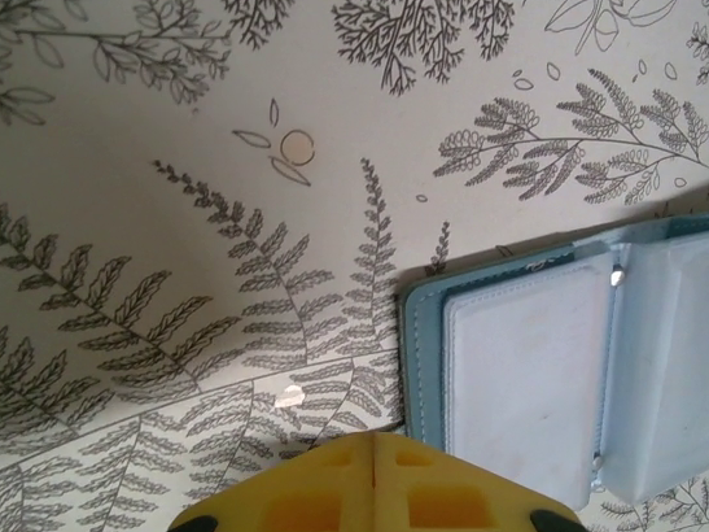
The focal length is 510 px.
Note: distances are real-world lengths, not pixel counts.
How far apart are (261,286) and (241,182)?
0.075 feet

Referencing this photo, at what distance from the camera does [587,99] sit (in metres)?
0.137

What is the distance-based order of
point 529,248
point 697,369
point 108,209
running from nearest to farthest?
point 108,209, point 529,248, point 697,369

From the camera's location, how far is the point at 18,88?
0.083 metres

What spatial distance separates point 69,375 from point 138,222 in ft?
0.108

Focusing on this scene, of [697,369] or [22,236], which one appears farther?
[697,369]

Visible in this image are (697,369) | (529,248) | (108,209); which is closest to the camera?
(108,209)

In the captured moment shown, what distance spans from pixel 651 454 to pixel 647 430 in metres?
0.012

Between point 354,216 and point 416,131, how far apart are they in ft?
0.080

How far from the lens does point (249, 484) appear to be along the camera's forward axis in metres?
0.071

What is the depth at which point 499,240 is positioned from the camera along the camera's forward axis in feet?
0.451

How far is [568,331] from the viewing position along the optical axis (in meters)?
0.147

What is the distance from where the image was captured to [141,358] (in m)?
0.104

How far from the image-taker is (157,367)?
0.106 meters

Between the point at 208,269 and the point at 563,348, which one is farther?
the point at 563,348

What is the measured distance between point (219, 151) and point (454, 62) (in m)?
0.058

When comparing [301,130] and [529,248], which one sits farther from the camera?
[529,248]

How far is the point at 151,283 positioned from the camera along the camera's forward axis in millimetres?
100

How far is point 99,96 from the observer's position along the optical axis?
8.8 cm

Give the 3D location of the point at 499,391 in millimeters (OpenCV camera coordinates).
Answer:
(41, 35, 141)

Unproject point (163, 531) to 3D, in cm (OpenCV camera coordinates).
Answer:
(-4.4, 6.2, 11.6)

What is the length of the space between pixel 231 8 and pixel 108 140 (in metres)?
0.033

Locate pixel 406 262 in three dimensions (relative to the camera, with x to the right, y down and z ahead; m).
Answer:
(0.013, -0.001, 0.126)
